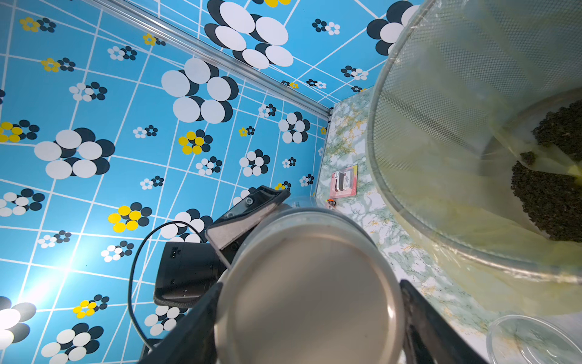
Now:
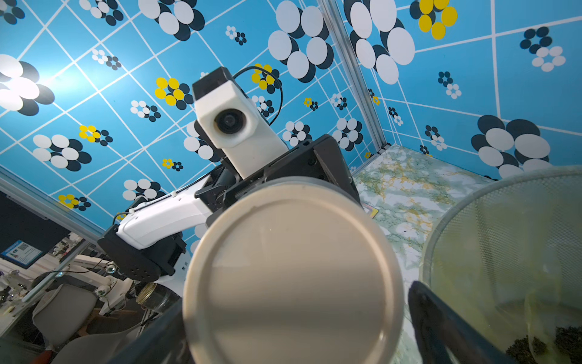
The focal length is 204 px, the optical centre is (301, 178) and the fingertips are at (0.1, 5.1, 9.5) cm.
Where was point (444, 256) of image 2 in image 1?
[390, 156]
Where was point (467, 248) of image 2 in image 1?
[409, 133]
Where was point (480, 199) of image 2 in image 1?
[383, 90]
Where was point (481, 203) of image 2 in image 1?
[387, 92]
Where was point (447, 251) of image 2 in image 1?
[393, 149]
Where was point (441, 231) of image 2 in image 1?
[372, 139]
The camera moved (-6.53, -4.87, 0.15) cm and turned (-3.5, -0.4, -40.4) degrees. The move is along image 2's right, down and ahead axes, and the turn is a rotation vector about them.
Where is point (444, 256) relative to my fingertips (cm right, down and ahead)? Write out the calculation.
In image 1: (390, 156)
Lens distortion: small
With the camera's turn undone = (390, 156) rotated by (3.5, 0.4, 40.4) degrees = (389, 208)
Shift in x = 389 - 444 = -55 px
Pixels from centre = 389 - 301 = 88 px
Depth = (focal length × move right - pixels from centre × move ahead) / shift = (204 × (-6.53) - 88 × 0.15) / (-55) = (-1332.12 - 13.2) / (-55) = -1345.32 / (-55) = 24.5 cm
Right of the camera ≈ 17.1 cm
Down from the camera ≈ 8.8 cm
From the fingertips = (right, down, depth) - fingertips = (17.1, 8.8, 24.5) - (0.1, 5.1, 9.5) = (17.0, 3.7, 15.0) cm
If I closed now, would that point be between the fingertips? no
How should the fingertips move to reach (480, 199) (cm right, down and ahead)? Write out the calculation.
In image 1: (383, 90)
Lens distortion: small, but non-square pixels can throw off triangulation
Estimated depth ≈ 24.9 cm
Right of the camera = (x - centre x) × depth / focal length = (480 - 301) × 24.9 / 204 = 21.8 cm
Down from the camera = (y - centre y) × depth / focal length = (199 - 178) × 24.9 / 204 = 2.6 cm
From the fingertips = (right, down, depth) - fingertips = (21.8, 2.6, 24.9) - (0.1, 5.1, 9.5) = (21.7, -2.5, 15.4) cm
If I closed now, would that point be between the fingertips? no
